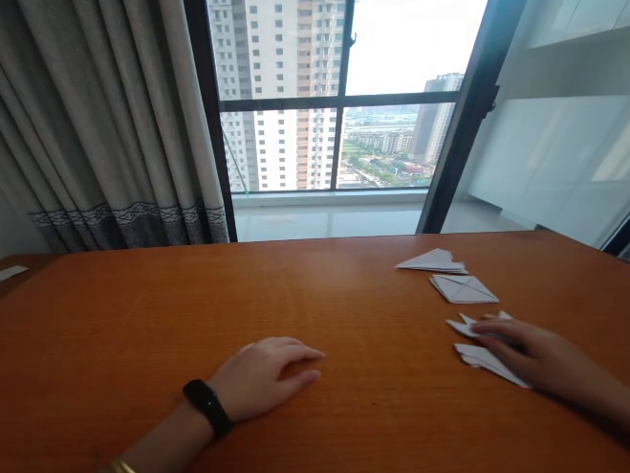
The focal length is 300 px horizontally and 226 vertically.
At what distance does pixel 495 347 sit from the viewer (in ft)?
1.354

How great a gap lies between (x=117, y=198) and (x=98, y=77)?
0.474m

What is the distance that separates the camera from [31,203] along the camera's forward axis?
92.7 cm

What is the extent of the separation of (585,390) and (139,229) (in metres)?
1.234

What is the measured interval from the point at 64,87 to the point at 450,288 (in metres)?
1.120

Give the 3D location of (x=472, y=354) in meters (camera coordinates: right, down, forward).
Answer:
(0.190, 0.193, 0.407)

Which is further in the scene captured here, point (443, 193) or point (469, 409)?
point (443, 193)

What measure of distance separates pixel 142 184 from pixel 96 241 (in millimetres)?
370

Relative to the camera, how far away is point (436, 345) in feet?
1.409

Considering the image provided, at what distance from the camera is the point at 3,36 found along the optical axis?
0.606 m

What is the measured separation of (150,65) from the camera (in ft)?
2.300

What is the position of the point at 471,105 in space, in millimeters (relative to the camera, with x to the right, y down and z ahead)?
(534, -605, 1142)

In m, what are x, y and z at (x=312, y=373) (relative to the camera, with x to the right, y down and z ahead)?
(-0.005, 0.206, 0.340)

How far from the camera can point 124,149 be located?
896 mm

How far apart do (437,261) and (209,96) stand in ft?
3.021

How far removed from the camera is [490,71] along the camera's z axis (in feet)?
3.506

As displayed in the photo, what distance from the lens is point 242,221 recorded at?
3013 mm

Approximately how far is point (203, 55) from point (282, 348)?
1088mm

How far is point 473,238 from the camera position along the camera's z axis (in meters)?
0.919
